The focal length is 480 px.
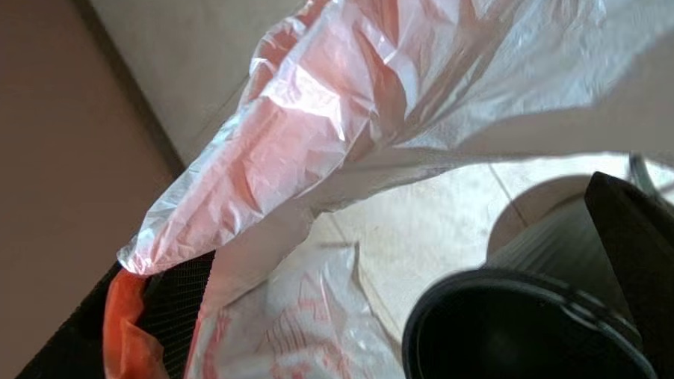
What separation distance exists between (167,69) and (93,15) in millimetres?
262

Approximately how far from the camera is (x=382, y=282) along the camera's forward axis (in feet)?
2.746

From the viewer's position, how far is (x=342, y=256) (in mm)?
840

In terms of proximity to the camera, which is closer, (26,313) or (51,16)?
(26,313)

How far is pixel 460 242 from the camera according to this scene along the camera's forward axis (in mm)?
731

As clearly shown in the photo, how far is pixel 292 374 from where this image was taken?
0.872 metres

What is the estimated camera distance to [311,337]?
0.885 m

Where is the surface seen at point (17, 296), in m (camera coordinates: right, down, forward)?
(-0.498, 0.168, 0.782)

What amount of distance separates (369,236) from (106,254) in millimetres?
476

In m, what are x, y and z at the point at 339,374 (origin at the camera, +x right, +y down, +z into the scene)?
(0.004, 0.320, 0.828)

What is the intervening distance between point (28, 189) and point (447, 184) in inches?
28.15

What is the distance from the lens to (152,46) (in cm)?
95.8

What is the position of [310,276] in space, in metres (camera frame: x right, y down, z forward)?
(-0.046, 0.152, 0.850)

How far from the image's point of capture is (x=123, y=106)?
107.4 centimetres

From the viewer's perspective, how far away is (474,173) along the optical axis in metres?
0.704

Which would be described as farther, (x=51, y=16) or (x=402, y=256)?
(x=51, y=16)

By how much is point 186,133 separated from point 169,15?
217 millimetres

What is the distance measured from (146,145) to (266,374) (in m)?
0.546

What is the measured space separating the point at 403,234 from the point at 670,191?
0.391 metres

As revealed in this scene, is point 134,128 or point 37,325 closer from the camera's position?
point 37,325

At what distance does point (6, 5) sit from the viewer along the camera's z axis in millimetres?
1018
